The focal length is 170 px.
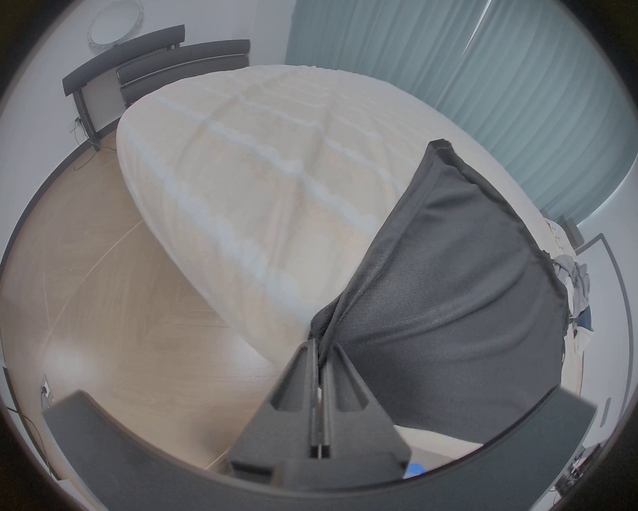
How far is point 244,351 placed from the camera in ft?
1.359

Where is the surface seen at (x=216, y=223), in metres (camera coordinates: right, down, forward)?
(-0.068, -0.021, 0.104)

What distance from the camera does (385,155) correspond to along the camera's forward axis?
7.26 inches

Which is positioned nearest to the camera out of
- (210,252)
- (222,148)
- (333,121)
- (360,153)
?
(210,252)

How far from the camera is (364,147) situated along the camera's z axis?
181 millimetres

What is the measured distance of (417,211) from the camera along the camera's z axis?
5.71 inches

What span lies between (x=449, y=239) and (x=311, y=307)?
0.147 meters

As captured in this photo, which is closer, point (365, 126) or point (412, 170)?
point (412, 170)

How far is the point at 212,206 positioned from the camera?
10.7 centimetres

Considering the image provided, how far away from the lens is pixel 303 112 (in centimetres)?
19.1

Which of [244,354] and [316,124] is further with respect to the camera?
[244,354]

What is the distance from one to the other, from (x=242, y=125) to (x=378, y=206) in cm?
16.5

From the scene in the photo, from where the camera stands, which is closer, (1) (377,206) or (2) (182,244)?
(2) (182,244)

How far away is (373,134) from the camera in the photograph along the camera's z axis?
208 millimetres

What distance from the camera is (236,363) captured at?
15.59 inches

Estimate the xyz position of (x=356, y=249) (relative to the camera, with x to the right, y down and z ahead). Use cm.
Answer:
(2.5, -0.4, 11.4)

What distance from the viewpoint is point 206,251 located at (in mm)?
103

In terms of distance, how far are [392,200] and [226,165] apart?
0.479 feet

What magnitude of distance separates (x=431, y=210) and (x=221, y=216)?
18.7 cm

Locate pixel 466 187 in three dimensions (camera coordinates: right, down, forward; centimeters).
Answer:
(20.8, -9.6, 18.7)

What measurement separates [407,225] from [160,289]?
0.653 m

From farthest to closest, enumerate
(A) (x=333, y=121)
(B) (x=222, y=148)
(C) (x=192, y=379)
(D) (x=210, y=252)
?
(C) (x=192, y=379) > (A) (x=333, y=121) > (B) (x=222, y=148) > (D) (x=210, y=252)

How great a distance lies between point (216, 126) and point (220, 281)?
168 mm
